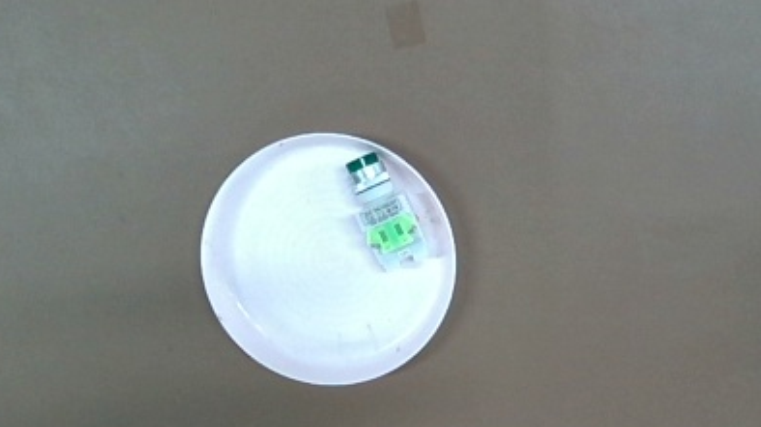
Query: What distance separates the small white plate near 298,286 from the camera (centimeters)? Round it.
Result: 56 cm
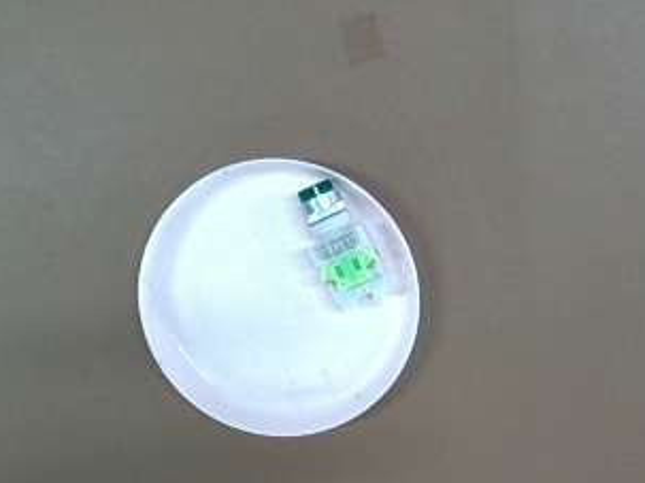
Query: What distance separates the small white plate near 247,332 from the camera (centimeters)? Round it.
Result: 56 cm
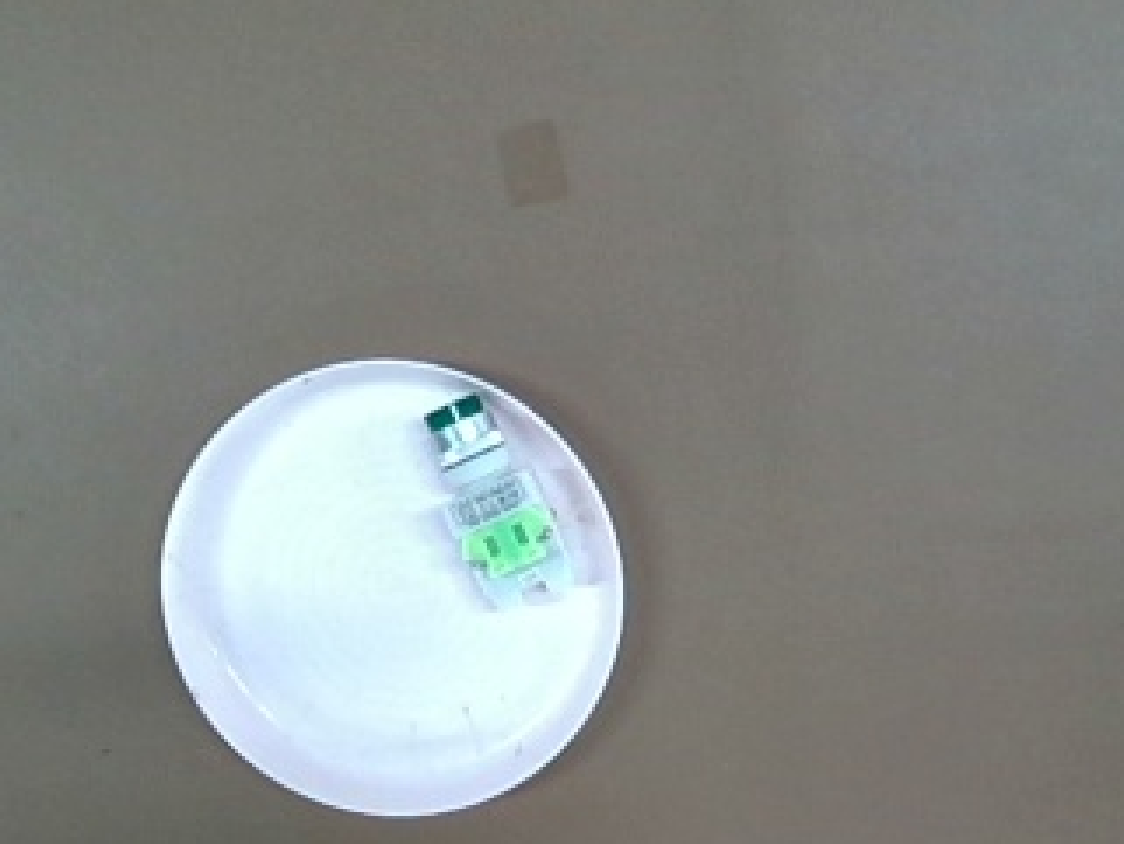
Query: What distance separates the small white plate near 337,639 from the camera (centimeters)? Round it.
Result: 56 cm
